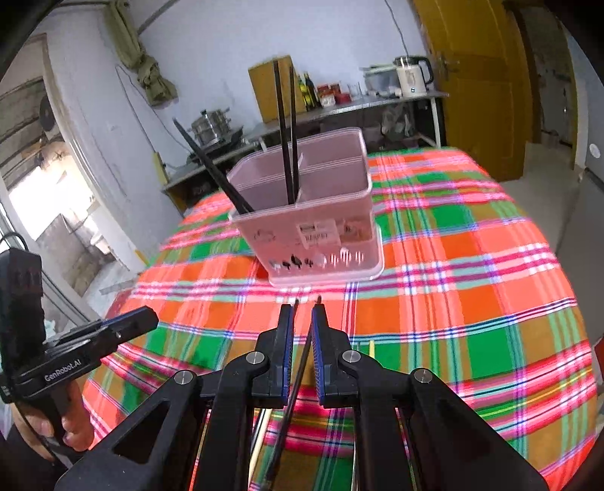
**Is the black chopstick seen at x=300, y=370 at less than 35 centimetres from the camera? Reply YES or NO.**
YES.

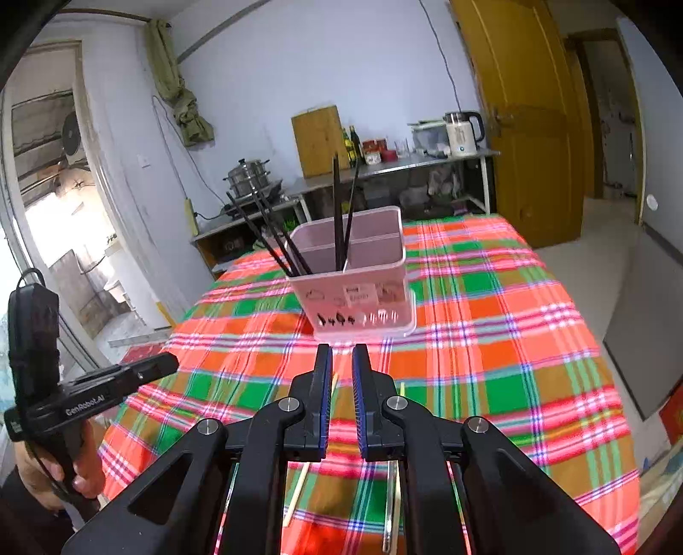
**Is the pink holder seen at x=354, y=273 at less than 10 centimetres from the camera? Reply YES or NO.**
NO.

